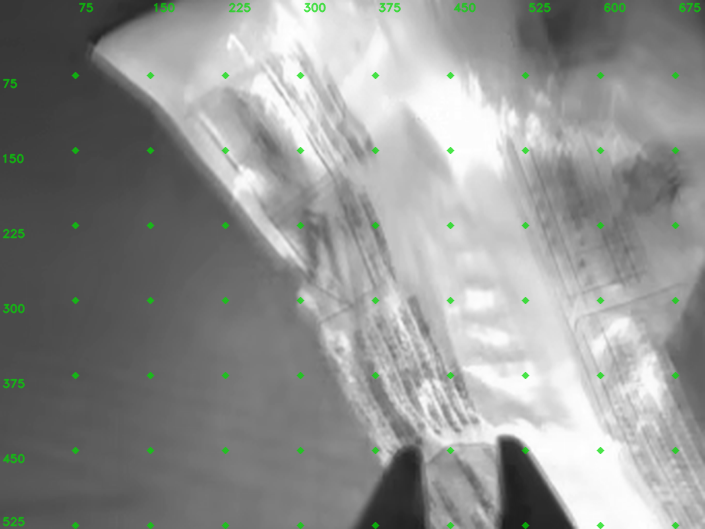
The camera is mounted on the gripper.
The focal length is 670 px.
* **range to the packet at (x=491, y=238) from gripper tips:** 9.0 cm
